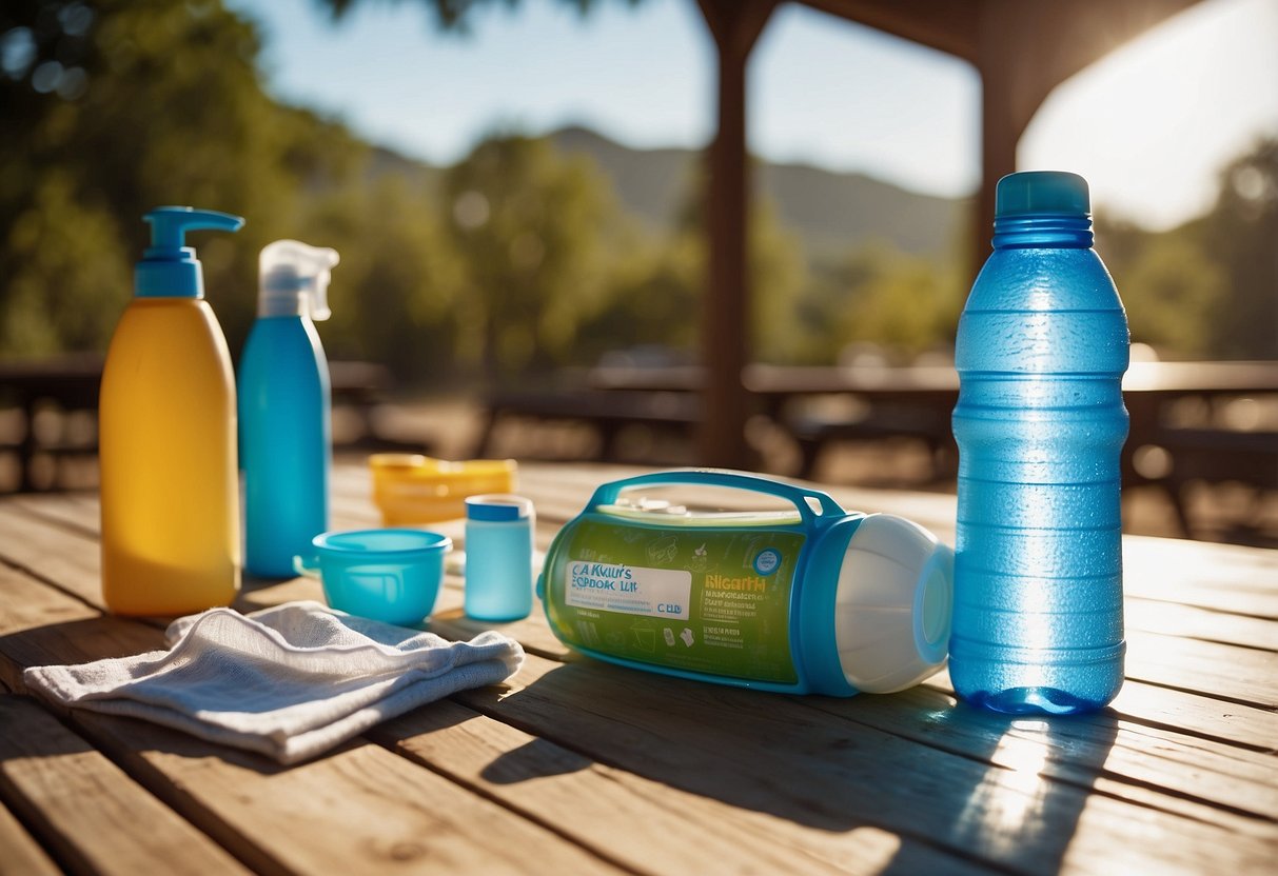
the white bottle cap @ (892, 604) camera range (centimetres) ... 74.2
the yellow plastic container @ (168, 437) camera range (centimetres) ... 88.1
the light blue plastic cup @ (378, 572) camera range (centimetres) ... 87.5
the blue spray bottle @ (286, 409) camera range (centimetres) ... 97.7
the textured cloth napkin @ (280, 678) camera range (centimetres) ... 75.0
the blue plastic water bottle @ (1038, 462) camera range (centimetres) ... 74.3
